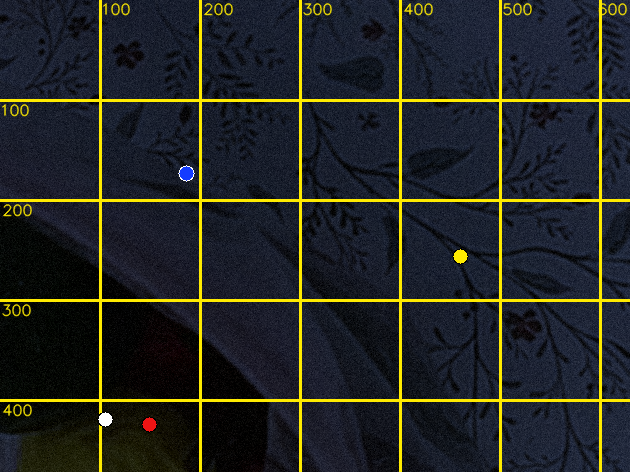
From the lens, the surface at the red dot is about nine inches away.
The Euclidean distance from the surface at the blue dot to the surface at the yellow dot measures six inches.
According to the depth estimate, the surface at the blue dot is sixteen inches from the camera.
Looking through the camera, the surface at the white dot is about nine inches away.
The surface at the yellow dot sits fifteen inches from the camera.
